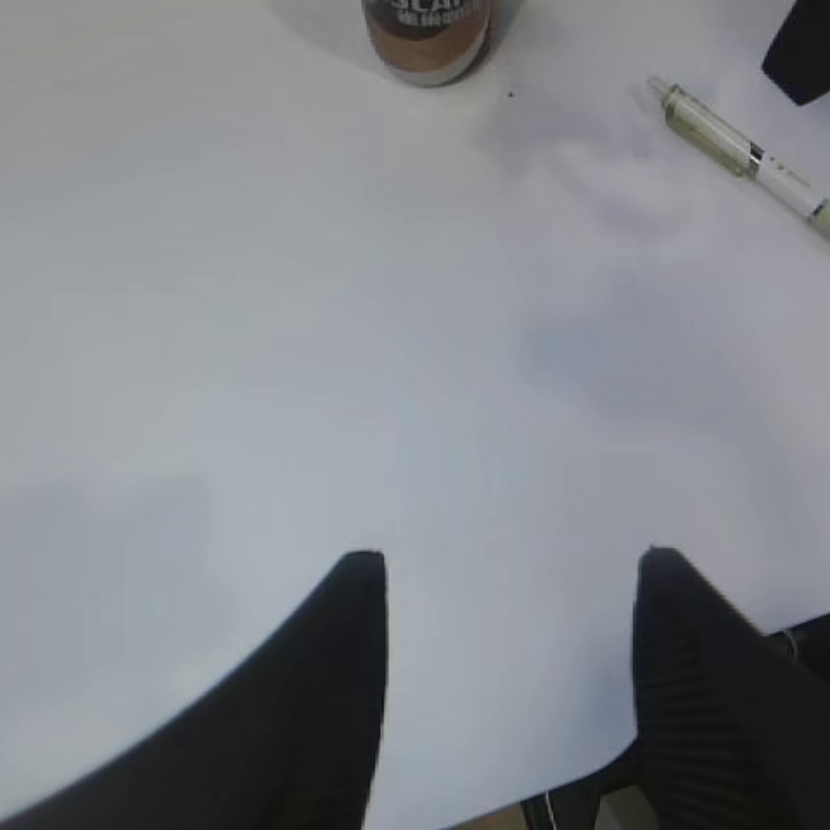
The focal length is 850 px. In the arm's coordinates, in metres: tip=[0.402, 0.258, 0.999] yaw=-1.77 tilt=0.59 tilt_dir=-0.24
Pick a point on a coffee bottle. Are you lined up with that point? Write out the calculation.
Coffee bottle: at (429, 42)
Going straight down, the gripper lands at: (488, 593)
Offset right in the image ≈ -0.027 m
Offset up in the image ≈ 0.218 m
Image right, in the arm's axes = (cos(yaw), sin(yaw)) = (cos(-1.77), sin(-1.77)) = (-0.198, -0.980)
Image up, in the arm's axes = (-sin(yaw), cos(yaw)) = (0.980, -0.198)
Move = offset right × image right + offset up × image up = -0.027 × (-0.198, -0.980) + 0.218 × (0.980, -0.198) = (0.219, -0.017) m
New position = tip + move = (0.402, 0.258) + (0.219, -0.017) = (0.621, 0.241) m
Length of the move = √(0.219² + (-0.017)²) = 0.220 m
Lined up (within 0.02 m)? 0.220 ≥ 0.02, so no
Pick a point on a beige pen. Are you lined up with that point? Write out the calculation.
Beige pen: at (690, 120)
Going straight down, the gripper lands at: (488, 593)
Offset right in the image ≈ 0.086 m
Offset up in the image ≈ 0.202 m
Image right, in the arm's axes = (cos(yaw), sin(yaw)) = (cos(-1.77), sin(-1.77)) = (-0.198, -0.980)
Image up, in the arm's axes = (-sin(yaw), cos(yaw)) = (0.980, -0.198)
Move = offset right × image right + offset up × image up = 0.086 × (-0.198, -0.980) + 0.202 × (0.980, -0.198) = (0.181, -0.124) m
New position = tip + move = (0.402, 0.258) + (0.181, -0.124) = (0.583, 0.134) m
Length of the move = √(0.181² + (-0.124)²) = 0.219 m
Lined up (within 0.02 m)? 0.219 ≥ 0.02, so no
